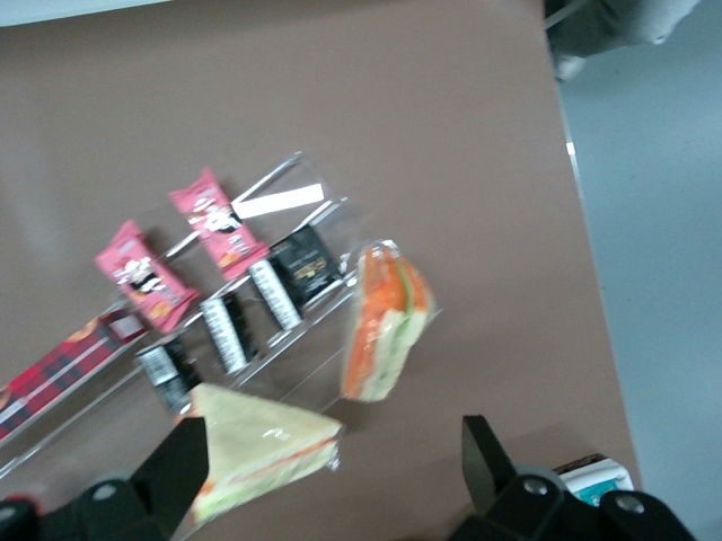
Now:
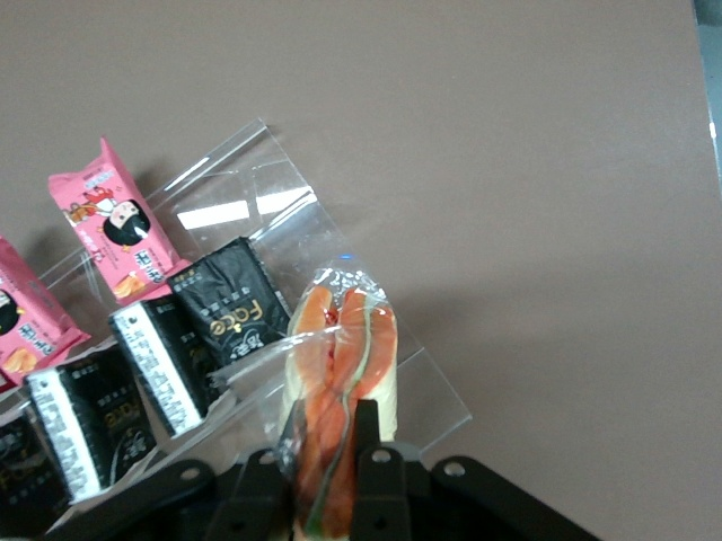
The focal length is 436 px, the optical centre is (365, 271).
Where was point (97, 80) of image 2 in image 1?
[183, 127]
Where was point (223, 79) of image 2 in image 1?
[269, 125]
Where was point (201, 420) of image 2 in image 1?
[301, 321]
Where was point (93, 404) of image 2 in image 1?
[234, 319]
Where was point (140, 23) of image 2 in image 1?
[211, 89]
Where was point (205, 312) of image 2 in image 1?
[292, 266]
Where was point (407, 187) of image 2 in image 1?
[391, 192]
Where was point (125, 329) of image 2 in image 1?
[254, 274]
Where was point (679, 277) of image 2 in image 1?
[558, 242]
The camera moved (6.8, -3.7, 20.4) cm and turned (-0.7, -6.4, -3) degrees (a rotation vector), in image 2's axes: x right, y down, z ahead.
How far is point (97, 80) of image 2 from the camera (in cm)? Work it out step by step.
In image 1: (183, 127)
Lens distortion: small
With the camera's turn undone = (183, 127) rotated by (0.7, 6.4, 3) degrees = (245, 119)
Parallax in x = 245 − 97 = 148 px
Pixels from centre = 245 − 365 = -120 px
Depth = (focal length × move right − pixels from centre × move ahead) / parallax = (436 × 6.8 − (-120) × 20.4) / 148 = (2964.8 − (-2448)) / 148 = 5412.8 / 148 = 36.6 cm
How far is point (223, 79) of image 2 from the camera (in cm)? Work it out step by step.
In image 1: (269, 125)
Lens distortion: small
With the camera's turn undone = (269, 125) rotated by (0.7, 6.4, 3) degrees = (326, 118)
Parallax in x = 326 − 223 = 103 px
Pixels from centre = 326 − 365 = -39 px
Depth = (focal length × move right − pixels from centre × move ahead) / parallax = (436 × 6.8 − (-39) × 20.4) / 103 = (2964.8 − (-795.6)) / 103 = 3760.4 / 103 = 36.5 cm
